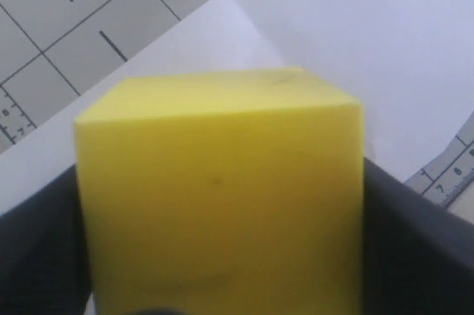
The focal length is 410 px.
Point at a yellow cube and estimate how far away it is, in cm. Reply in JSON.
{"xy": [220, 181], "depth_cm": 9.3}
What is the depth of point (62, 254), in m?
0.086
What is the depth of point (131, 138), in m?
0.091
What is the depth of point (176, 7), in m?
0.177
